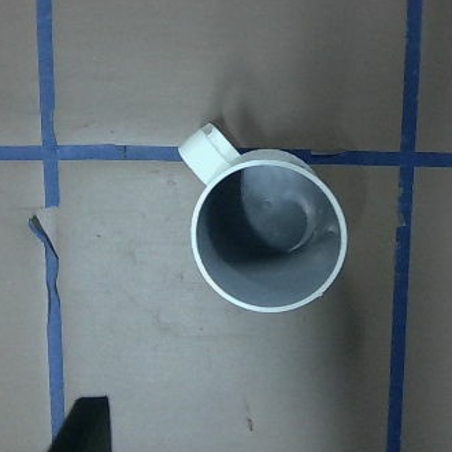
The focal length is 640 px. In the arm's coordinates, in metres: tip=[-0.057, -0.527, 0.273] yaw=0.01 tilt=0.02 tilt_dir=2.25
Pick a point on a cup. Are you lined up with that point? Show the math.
Cup: at (269, 226)
Where the gripper would land: (277, 230)
Offset right in the image ≈ -0.006 m
Offset up in the image ≈ 0.002 m
Image right, in the arm's axes = (cos(yaw), sin(yaw)) = (cos(0.01), sin(0.01)) = (1.000, 0.010)
Image up, in the arm's axes = (-sin(yaw), cos(yaw)) = (-0.010, 1.000)
Move = offset right × image right + offset up × image up = -0.006 × (1.000, 0.010) + 0.002 × (-0.010, 1.000) = (-0.006, 0.002) m
New position = tip + move = (-0.057, -0.527) + (-0.006, 0.002) = (-0.063, -0.525) m
Distance to move = √((-0.006)² + 0.002²) = 0.006 m
Lined up (within 0.02 m)? 0.006 < 0.02, so yes
